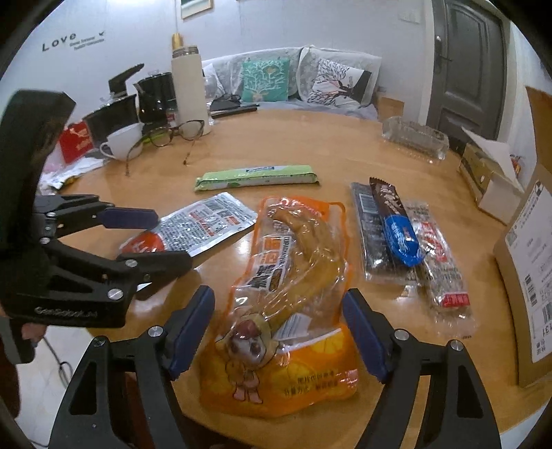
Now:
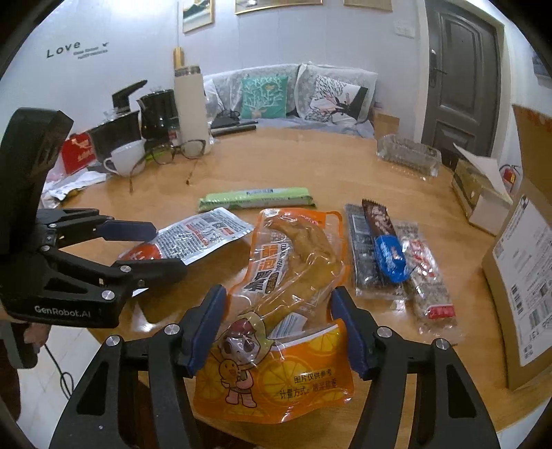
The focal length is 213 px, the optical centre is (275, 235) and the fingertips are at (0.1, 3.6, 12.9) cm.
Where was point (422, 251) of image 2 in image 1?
[434, 234]
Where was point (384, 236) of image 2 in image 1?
[395, 216]
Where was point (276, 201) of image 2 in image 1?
[278, 178]
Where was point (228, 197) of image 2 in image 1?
[227, 175]
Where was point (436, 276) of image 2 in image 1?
[450, 261]
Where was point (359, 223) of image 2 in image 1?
[366, 202]
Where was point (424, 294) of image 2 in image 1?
[438, 280]
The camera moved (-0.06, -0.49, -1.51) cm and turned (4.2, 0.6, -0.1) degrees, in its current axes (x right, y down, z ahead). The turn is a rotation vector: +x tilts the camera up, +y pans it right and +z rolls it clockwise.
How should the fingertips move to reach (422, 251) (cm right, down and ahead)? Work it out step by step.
In image 1: (434, 234)
Lens distortion: too large to triangulate
Depth by eye ≈ 16.5 cm
Right of the camera ≈ 13.9 cm
Down from the camera ≈ 1.6 cm
From the fingertips = (right, down, depth) - fingertips = (13.9, 1.6, 16.5) - (0.1, 3.6, 12.9) = (13.8, -2.0, 3.6) cm
Would the fingertips close on that exact spot? no
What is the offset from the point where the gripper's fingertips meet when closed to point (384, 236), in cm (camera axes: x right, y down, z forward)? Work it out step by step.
In image 1: (395, 216)
Lens distortion: too large to triangulate
Depth by eye ≈ 16.7 cm
Right of the camera ≈ 9.5 cm
Down from the camera ≈ 0.1 cm
From the fingertips = (right, down, depth) - fingertips = (9.5, 0.1, 16.7) - (0.1, 3.6, 12.9) = (9.4, -3.5, 3.8) cm
Would the fingertips close on that exact spot? no
